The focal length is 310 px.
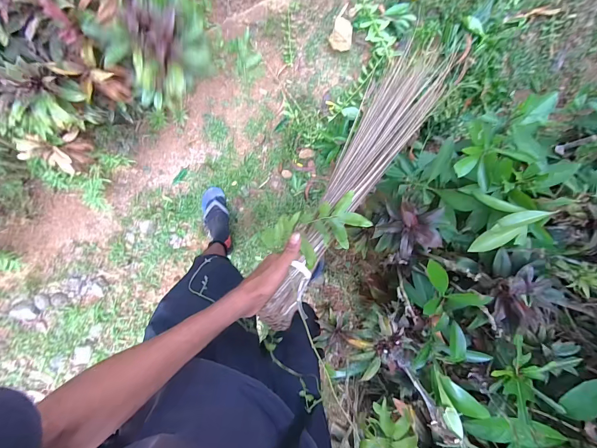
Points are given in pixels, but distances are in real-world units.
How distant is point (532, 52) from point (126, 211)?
173.1cm

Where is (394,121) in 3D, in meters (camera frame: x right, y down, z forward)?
(0.382, -0.408, 1.244)

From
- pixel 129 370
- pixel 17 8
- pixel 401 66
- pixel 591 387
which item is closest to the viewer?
pixel 129 370

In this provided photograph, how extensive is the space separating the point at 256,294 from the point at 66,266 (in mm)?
1263

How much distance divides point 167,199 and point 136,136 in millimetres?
275

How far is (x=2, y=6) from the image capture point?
56.0cm

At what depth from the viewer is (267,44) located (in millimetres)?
1268

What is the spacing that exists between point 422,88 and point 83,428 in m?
1.331

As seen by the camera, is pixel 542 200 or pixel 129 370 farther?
pixel 542 200

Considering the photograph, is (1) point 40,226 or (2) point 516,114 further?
(1) point 40,226

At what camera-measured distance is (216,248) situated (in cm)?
108.4

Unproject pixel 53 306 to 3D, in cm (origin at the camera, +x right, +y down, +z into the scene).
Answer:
(-104.1, 35.2, 133.2)

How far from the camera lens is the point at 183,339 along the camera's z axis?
381 millimetres

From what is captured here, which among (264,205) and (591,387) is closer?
(591,387)

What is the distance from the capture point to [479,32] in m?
1.112

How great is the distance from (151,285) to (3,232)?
604 millimetres

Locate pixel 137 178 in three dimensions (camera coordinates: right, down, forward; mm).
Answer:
(-649, -182, 1264)

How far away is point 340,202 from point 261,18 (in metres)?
1.121

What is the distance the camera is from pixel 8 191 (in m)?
1.187

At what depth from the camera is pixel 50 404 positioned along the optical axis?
0.937ft

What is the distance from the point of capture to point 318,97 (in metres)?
1.250

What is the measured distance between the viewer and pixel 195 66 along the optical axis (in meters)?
0.642

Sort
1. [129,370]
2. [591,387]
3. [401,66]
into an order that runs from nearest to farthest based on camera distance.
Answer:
1. [129,370]
2. [591,387]
3. [401,66]
